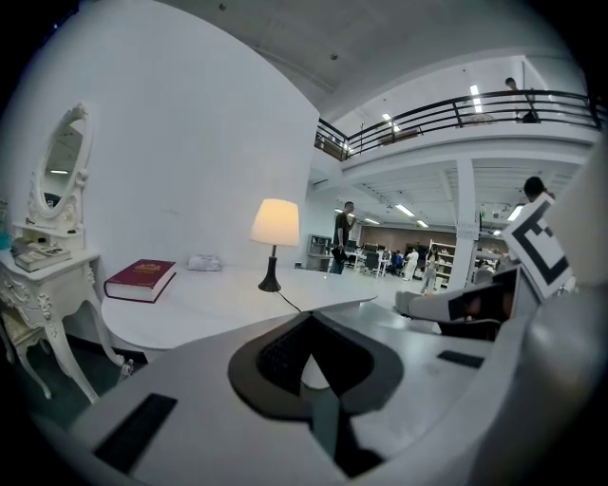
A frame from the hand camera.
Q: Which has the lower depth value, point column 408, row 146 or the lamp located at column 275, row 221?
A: lamp located at column 275, row 221
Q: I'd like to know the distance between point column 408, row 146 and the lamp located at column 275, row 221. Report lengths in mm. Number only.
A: 2669
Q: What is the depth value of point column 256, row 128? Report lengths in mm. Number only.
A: 745
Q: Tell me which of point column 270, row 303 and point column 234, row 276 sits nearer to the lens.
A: point column 270, row 303
